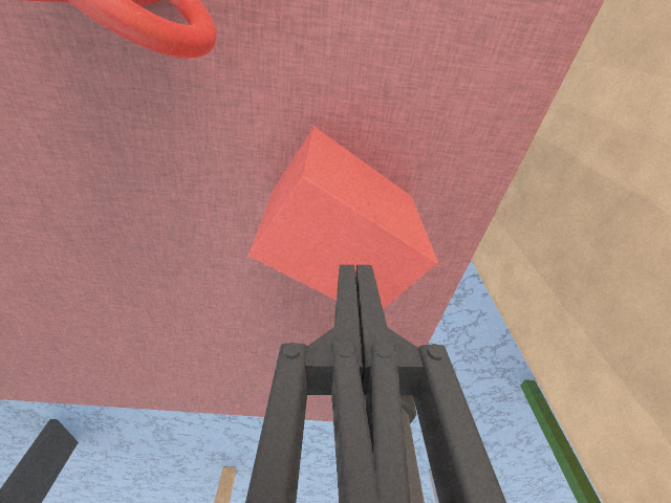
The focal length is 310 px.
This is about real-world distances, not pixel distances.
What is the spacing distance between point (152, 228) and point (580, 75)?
0.688 meters

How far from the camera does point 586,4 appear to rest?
0.155 meters

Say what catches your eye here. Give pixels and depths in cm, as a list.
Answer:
- block [341, 222]: 14.6 cm

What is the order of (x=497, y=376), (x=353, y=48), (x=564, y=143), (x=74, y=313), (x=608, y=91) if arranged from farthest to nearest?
1. (x=497, y=376)
2. (x=564, y=143)
3. (x=608, y=91)
4. (x=74, y=313)
5. (x=353, y=48)

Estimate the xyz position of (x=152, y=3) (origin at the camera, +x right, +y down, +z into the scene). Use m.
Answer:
(-0.092, -0.125, 0.155)

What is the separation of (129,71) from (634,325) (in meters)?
0.581

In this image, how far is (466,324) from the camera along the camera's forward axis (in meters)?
1.449

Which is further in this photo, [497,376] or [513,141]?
[497,376]

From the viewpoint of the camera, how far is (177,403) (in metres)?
0.408

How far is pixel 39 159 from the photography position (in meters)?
0.206

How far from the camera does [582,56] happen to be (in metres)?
0.525

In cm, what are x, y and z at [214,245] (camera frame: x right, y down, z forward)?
(-9.8, -0.5, 24.9)

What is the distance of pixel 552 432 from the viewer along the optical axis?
1513 millimetres

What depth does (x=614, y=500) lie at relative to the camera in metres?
0.396

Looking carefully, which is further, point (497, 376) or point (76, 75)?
point (497, 376)

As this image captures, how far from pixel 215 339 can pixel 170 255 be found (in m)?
0.112

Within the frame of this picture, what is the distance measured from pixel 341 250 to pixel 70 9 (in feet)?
0.610

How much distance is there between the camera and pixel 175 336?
1.055 ft
